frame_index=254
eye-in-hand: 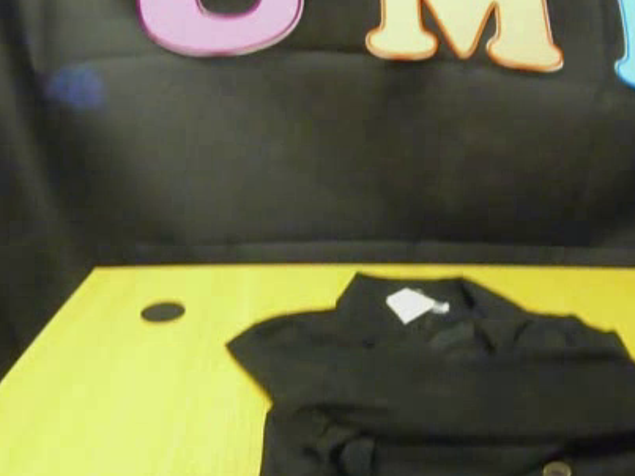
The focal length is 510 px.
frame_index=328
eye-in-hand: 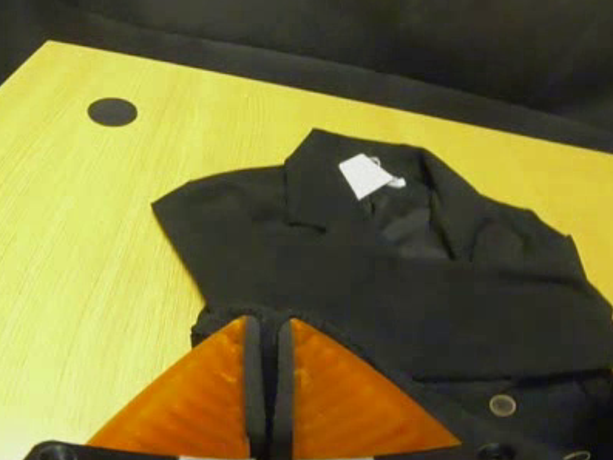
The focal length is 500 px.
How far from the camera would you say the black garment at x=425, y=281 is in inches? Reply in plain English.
Looks like 14.4 in.
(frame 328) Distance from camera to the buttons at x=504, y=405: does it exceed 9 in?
Yes
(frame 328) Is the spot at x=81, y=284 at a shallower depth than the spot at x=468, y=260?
Yes
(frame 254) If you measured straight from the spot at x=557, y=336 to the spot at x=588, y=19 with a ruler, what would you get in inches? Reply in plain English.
roughly 24.8 in
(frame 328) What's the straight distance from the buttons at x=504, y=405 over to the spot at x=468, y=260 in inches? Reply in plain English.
Approximately 5.8 in.
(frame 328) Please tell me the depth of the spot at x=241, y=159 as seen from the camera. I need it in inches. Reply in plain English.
Roughly 18.1 in.
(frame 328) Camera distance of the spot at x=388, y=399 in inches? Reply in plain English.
Close to 4.4 in.
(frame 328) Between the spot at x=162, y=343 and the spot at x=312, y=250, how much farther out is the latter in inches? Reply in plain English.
It's 3.0 in deeper.
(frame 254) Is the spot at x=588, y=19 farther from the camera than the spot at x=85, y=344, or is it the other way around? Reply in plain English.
I'd go with the spot at x=588, y=19.
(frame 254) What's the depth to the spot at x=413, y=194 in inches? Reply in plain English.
That's 32.4 in.
